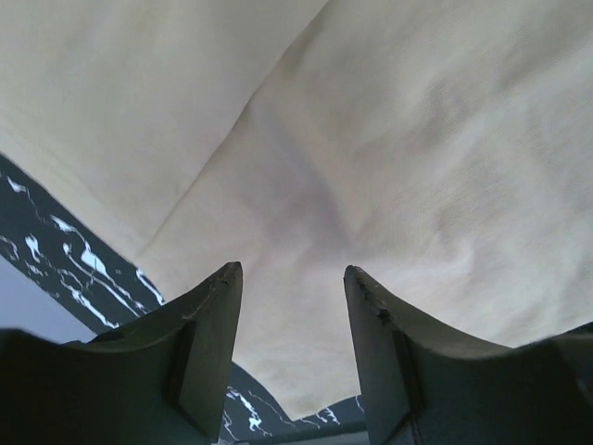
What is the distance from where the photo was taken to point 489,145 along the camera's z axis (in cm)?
13.0

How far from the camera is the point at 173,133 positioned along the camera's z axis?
0.164 m

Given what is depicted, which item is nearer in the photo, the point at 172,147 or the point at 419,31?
the point at 419,31

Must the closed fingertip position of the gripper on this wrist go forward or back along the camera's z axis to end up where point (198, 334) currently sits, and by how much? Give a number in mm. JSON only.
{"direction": "back", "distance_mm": 64}

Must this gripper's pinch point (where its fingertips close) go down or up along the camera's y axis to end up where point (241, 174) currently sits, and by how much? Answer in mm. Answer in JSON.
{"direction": "up", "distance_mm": 43}

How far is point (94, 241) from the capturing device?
0.728 feet

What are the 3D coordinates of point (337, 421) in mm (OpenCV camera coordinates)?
(28, 140, 256)

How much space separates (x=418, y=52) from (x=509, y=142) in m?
0.046

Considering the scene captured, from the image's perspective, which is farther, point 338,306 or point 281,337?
point 281,337

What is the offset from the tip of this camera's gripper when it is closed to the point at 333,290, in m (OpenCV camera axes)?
(0.020, 0.015, 0.041)

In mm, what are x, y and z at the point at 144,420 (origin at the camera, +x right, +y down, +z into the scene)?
(-26, 33, 61)

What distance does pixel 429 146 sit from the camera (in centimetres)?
13.7

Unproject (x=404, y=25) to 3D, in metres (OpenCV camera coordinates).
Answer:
(0.035, -0.066, 0.118)

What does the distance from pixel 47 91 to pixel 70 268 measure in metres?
0.124

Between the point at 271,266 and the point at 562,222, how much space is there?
0.130 metres

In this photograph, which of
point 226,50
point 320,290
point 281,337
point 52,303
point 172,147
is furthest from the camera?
point 52,303

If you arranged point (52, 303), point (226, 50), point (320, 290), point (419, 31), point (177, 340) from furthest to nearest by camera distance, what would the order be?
1. point (52, 303)
2. point (320, 290)
3. point (226, 50)
4. point (419, 31)
5. point (177, 340)

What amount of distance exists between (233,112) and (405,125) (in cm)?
7.0

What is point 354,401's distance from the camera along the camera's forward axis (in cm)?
23.8

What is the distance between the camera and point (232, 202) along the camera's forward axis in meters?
0.177

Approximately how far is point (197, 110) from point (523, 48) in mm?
122

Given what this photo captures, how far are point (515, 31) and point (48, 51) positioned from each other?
18.5 centimetres

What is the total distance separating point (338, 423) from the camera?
25.7 cm

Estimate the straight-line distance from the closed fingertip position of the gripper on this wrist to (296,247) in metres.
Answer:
0.032

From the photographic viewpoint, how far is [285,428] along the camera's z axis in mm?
282

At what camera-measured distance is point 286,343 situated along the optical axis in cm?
22.4

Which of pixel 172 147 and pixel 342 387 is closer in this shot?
pixel 172 147
